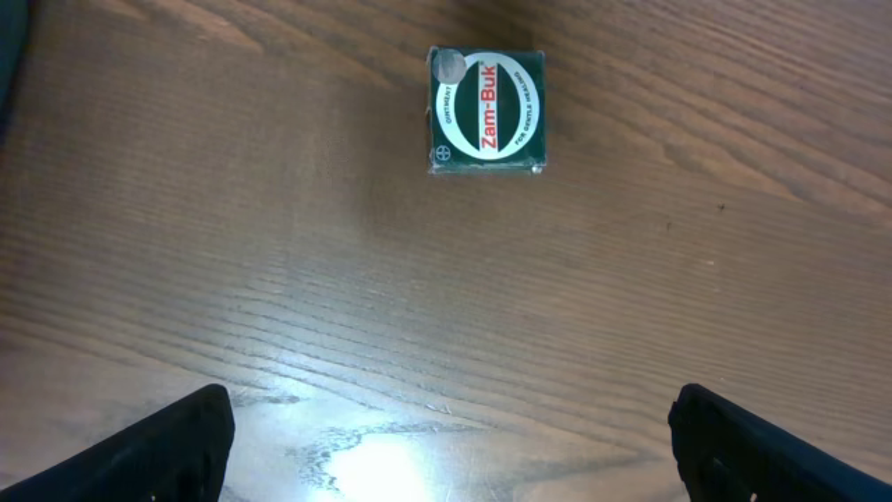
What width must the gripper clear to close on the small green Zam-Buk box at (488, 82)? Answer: 6 cm
